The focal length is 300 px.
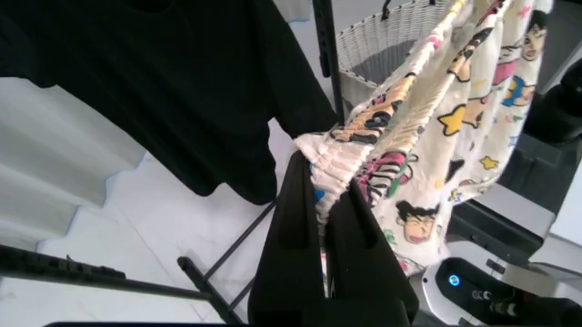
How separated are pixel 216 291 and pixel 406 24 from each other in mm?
1032

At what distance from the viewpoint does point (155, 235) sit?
3.763 ft

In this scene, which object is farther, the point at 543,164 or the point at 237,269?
the point at 237,269

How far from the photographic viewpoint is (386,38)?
89.8cm

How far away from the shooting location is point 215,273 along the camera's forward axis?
3.362 feet

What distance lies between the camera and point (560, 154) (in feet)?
1.709

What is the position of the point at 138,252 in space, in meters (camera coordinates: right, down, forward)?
(-0.576, 0.329, 1.130)

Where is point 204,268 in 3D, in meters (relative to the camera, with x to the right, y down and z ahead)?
(-0.299, 0.360, 1.042)

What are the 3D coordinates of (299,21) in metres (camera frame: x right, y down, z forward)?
(0.055, -0.767, 1.555)

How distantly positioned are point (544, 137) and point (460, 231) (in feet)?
0.779

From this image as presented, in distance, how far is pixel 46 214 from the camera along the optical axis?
3.730ft

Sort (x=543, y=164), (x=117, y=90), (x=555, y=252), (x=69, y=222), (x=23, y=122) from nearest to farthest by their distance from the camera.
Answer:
(x=117, y=90) → (x=543, y=164) → (x=555, y=252) → (x=23, y=122) → (x=69, y=222)

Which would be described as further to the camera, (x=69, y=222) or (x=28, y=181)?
(x=69, y=222)

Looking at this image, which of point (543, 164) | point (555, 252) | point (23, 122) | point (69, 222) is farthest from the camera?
point (69, 222)

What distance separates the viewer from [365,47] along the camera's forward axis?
0.904 metres

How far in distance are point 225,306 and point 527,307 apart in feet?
2.640

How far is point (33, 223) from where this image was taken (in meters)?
1.104

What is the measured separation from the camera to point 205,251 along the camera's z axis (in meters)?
1.073

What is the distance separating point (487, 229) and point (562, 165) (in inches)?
7.17

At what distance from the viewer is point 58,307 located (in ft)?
3.528

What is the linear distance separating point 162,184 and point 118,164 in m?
0.224

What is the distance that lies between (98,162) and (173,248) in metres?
0.504

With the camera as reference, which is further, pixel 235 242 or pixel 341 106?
pixel 235 242
